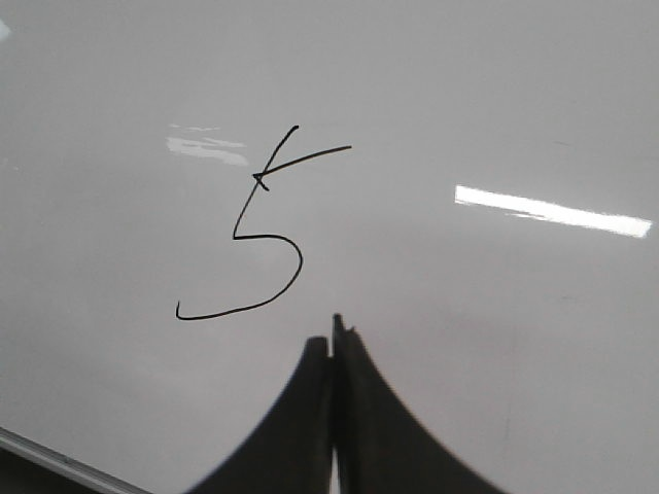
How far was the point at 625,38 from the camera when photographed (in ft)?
1.072

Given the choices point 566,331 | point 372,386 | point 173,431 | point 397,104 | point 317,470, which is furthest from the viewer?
point 173,431

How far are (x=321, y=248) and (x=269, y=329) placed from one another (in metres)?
0.079

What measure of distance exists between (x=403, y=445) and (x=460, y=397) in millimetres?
315

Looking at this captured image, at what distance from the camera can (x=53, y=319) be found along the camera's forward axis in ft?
1.548

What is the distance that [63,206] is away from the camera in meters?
0.467

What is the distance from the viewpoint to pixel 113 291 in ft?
1.479

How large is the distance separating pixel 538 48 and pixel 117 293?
386 mm

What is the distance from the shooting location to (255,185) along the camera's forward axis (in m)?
0.408

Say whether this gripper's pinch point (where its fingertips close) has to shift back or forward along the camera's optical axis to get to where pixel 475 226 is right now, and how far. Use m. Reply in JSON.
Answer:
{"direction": "forward", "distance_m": 0.240}

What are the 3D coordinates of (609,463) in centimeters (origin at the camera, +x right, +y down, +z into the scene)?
(18.5, 14.9, 33.4)

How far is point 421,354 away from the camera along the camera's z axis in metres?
0.370

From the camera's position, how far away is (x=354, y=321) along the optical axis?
385 millimetres

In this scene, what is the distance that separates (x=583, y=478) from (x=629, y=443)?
0.038 meters

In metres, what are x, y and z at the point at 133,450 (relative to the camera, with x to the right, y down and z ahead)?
(-0.169, 0.189, 0.448)

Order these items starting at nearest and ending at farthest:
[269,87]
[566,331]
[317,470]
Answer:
[317,470] → [566,331] → [269,87]

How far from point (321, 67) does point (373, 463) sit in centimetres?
36.0

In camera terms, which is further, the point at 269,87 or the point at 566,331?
the point at 269,87

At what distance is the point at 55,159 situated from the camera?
469 millimetres

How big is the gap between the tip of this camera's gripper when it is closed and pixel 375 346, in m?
0.271

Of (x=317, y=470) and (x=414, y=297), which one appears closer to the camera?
(x=317, y=470)

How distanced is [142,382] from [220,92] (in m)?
0.257

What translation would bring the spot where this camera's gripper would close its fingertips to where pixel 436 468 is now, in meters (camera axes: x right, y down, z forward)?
(0.011, -0.002, -0.051)

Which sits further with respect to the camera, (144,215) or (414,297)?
(144,215)

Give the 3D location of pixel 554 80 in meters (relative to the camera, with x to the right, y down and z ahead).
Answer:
(0.152, -0.103, 0.340)

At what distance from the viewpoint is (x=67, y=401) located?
46.8cm

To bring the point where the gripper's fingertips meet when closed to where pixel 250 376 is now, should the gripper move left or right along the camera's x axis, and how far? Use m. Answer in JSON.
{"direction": "left", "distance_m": 0.064}
